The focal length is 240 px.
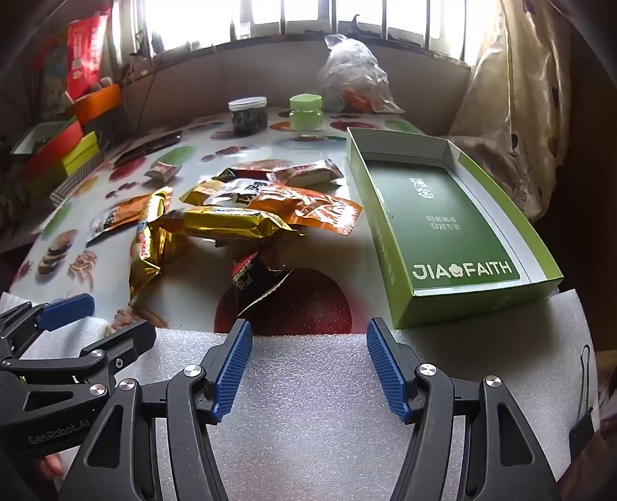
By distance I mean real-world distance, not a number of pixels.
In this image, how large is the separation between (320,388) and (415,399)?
52 mm

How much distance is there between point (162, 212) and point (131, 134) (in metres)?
0.651

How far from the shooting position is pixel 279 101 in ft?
1.792

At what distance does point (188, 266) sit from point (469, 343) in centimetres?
19.8

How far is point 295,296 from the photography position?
14.6 cm

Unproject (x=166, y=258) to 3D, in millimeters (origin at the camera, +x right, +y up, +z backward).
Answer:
(-117, 3, -171)

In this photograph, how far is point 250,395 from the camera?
0.101 meters

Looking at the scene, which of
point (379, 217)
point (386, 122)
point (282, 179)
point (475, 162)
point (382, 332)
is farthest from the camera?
point (475, 162)

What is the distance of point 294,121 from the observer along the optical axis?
0.336 metres

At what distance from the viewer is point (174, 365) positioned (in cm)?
11.1

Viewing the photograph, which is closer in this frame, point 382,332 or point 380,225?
point 382,332

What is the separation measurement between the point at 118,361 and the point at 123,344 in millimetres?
11

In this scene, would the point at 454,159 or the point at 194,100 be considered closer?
the point at 454,159

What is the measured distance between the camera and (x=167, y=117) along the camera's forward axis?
0.523 meters

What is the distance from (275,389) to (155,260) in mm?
128

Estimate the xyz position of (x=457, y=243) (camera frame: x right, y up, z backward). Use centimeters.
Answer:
(12.5, 1.5, -17.0)

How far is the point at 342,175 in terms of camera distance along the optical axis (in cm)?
23.4

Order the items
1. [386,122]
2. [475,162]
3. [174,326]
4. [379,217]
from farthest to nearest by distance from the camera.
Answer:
[475,162], [386,122], [379,217], [174,326]

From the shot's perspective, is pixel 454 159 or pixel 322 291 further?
pixel 454 159

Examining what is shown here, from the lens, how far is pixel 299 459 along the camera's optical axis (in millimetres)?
79

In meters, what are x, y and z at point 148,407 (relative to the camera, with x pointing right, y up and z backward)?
(-0.055, -0.050, -0.056)

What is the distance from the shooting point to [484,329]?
11.4cm

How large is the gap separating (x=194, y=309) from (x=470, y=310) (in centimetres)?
17.2
